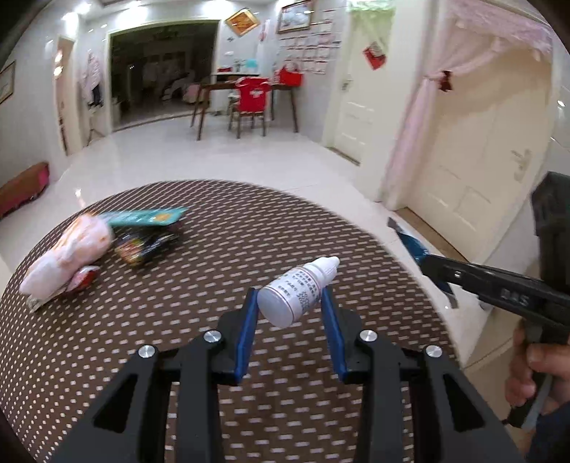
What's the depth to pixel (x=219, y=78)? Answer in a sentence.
It's roughly 12 feet from the lens.
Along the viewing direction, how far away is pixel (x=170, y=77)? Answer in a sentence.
The camera is 12 feet from pixel (x=170, y=77).
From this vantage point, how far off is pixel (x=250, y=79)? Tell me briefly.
Somewhere near 7 feet.
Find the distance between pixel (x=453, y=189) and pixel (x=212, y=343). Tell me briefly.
Just about 7 feet.
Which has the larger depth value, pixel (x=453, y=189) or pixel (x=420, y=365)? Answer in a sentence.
That would be pixel (x=453, y=189).
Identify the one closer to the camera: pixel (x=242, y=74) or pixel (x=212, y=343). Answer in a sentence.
I'd say pixel (x=212, y=343).
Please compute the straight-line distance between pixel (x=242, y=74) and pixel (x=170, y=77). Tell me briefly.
Straight line: 6 feet.
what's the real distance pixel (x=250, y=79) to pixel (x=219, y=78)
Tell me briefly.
Approximately 6 feet.
